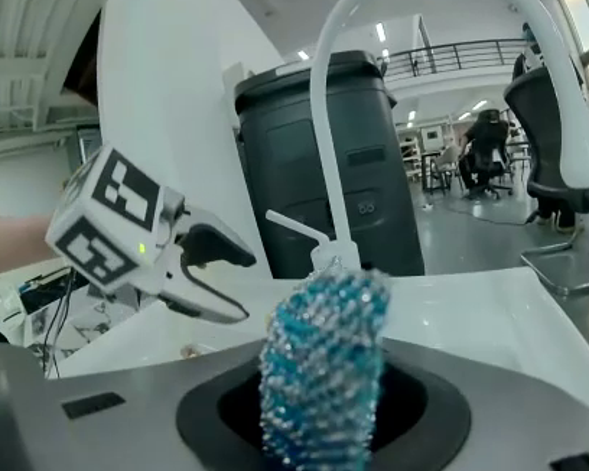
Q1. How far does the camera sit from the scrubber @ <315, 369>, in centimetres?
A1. 6.2

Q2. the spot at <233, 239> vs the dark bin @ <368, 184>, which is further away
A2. dark bin @ <368, 184>

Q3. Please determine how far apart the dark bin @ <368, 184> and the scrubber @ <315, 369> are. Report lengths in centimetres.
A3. 65.1

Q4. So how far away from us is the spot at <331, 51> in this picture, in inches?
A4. 6.5

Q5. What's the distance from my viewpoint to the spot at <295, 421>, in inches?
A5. 2.3

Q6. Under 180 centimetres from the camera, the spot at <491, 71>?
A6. No

